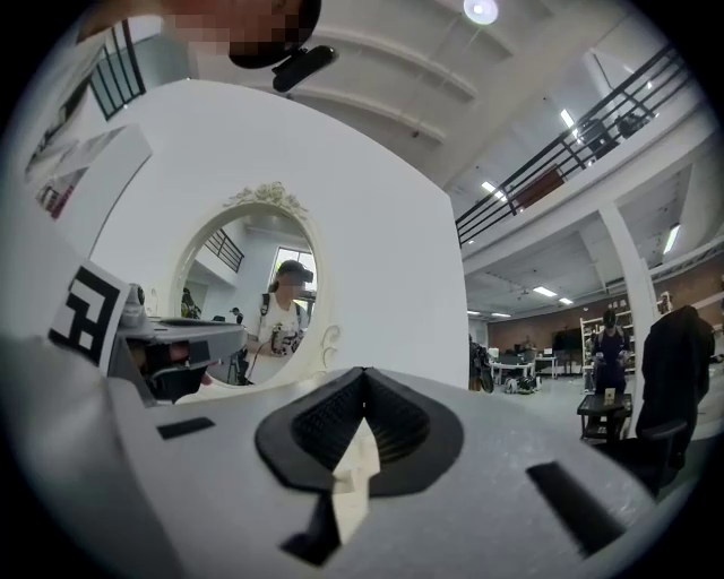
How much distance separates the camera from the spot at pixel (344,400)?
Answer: 0.09 meters
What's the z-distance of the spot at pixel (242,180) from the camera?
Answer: 0.49 meters
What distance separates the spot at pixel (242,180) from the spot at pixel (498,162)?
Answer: 5.05 meters
